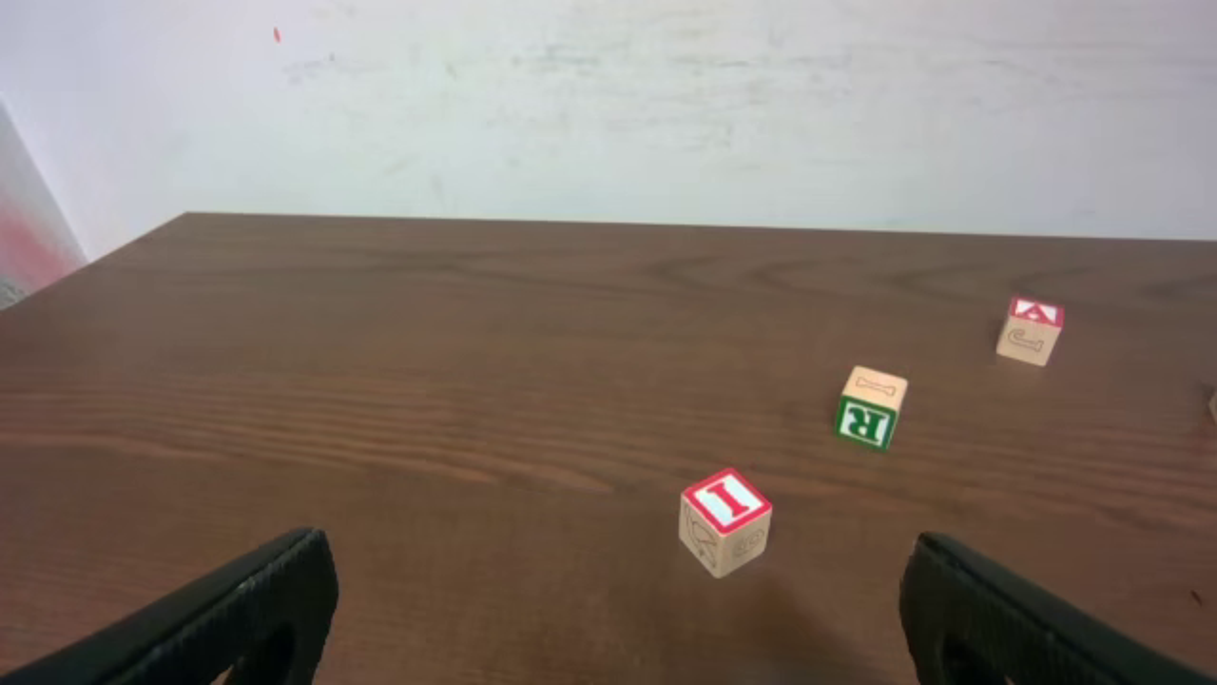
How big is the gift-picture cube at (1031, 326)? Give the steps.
Real span: about 3.9 cm
Endpoints: (1022, 361), (1039, 302)
Span in the image = sqrt((1039 - 1022)^2 + (361 - 302)^2) = 61 px
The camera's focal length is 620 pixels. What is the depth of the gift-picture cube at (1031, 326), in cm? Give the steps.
Depth = focal length * real span / span in the image = 620 * 3.9 / 61 = 39.6 cm
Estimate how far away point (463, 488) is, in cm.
32.1
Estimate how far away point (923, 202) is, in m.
0.59
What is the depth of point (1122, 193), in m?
0.56
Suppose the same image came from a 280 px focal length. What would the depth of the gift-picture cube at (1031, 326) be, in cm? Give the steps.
Depth = focal length * real span / span in the image = 280 * 3.9 / 61 = 17.9 cm
